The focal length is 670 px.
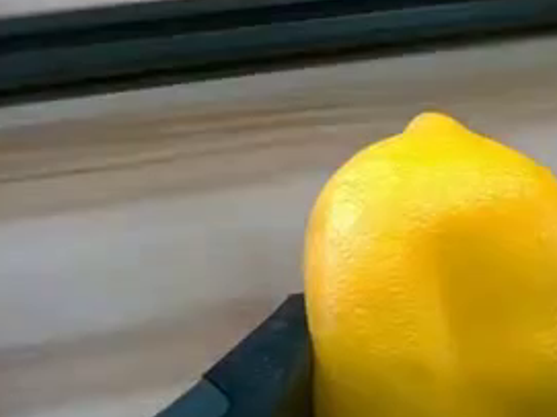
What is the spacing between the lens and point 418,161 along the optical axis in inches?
3.51

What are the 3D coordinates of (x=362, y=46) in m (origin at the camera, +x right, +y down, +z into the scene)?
(0.029, -0.055, 0.224)

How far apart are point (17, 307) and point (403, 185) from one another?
0.15 metres

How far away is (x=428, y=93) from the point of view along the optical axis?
222 mm

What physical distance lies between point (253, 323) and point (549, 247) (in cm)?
13.3

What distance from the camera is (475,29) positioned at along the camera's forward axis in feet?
0.73

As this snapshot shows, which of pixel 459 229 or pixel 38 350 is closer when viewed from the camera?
pixel 459 229

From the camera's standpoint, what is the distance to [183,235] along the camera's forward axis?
0.691ft

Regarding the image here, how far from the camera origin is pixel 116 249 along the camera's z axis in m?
0.21

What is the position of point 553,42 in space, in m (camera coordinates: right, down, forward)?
(0.098, -0.060, 0.227)

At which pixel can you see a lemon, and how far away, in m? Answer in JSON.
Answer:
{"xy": [455, 350], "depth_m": 0.079}

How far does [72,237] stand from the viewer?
0.691 ft

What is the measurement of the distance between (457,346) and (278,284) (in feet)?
0.43

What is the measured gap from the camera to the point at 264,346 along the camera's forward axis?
85mm

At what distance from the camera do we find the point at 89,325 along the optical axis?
20.4cm

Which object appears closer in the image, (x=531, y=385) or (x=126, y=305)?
(x=531, y=385)

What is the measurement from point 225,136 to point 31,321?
0.260ft
